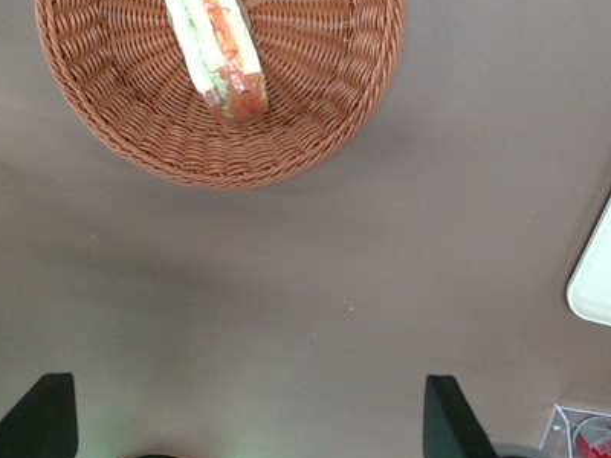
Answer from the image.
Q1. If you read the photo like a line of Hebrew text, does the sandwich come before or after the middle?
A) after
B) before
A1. A

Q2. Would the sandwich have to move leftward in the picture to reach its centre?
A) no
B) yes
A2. A

